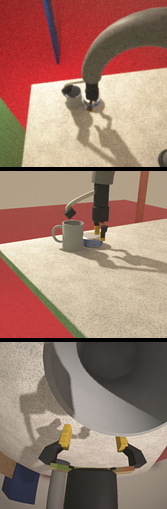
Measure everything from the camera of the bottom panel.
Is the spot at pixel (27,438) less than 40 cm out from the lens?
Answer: yes
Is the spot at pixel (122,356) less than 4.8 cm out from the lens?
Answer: no
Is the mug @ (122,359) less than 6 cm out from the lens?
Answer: no
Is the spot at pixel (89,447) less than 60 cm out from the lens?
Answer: yes
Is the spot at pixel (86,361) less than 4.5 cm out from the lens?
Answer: no
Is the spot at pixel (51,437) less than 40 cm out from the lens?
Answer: yes
